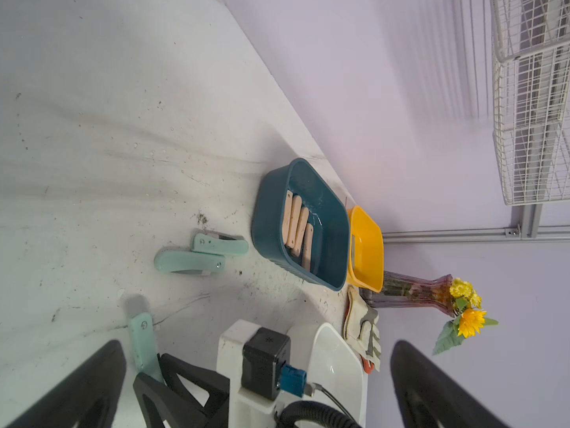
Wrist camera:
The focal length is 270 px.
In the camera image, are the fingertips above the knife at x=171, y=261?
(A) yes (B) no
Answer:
B
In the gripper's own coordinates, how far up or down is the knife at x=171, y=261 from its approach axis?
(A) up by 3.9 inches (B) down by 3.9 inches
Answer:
B
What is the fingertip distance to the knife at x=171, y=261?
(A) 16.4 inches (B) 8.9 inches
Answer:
B
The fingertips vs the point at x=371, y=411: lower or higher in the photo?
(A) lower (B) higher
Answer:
B
